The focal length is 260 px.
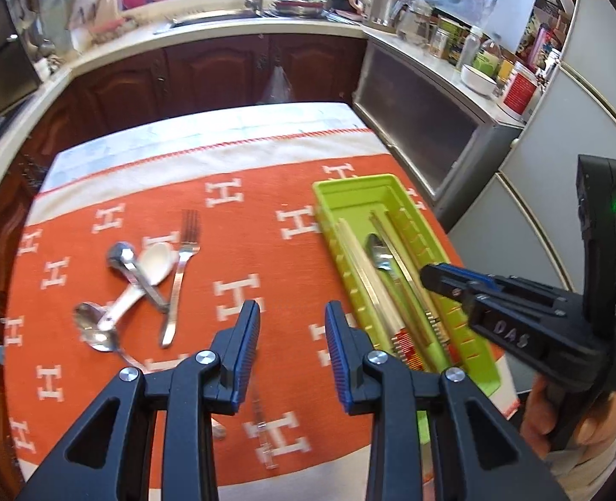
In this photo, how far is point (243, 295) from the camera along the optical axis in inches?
10.42

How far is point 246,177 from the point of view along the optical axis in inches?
13.80

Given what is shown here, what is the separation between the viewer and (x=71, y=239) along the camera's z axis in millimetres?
256

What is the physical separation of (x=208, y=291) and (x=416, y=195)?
328mm

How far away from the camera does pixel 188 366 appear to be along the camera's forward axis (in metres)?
0.074

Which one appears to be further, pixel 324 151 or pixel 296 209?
pixel 324 151

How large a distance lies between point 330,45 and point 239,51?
0.340 m

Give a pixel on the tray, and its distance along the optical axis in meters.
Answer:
(321, 190), 0.306 meters

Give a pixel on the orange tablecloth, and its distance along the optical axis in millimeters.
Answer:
(266, 232), 308 millimeters

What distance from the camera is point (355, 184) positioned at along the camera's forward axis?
319 millimetres

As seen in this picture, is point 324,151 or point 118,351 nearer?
point 118,351

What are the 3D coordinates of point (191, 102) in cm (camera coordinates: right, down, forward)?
(-41.4, -52.9, 76.6)

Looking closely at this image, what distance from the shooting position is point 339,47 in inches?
30.40

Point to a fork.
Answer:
[180, 276]

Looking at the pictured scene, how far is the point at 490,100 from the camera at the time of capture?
0.509 meters

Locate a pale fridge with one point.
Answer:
(556, 147)

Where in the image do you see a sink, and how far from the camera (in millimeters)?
[215,17], 706 millimeters

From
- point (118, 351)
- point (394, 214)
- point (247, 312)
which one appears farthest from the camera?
point (394, 214)

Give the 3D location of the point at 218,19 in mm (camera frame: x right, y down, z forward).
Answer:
(-334, -894, 678)

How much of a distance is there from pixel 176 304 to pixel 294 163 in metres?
0.258

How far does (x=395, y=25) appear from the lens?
2.472 feet

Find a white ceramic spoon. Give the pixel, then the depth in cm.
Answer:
(157, 262), 25.7 cm

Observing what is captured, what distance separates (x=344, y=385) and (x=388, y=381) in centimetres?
1.3
